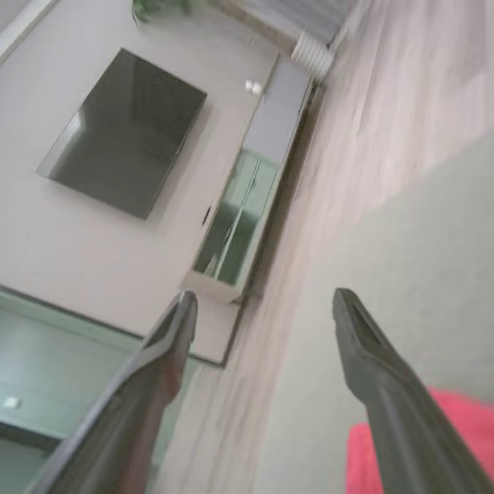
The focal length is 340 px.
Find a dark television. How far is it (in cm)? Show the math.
Location: (123, 130)
Opposite edges: (78, 109), (176, 159)
Apparent span = √((176 - 78)² + (159 - 109)²) = 110 px
Physical span ≈ 72.4 cm
Distance from the camera = focal length · physical span / apparent span = 340 · 72.4 / 110 = 223.8 cm
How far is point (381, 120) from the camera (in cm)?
152.1
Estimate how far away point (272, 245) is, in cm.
247.5
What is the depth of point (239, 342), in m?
2.257
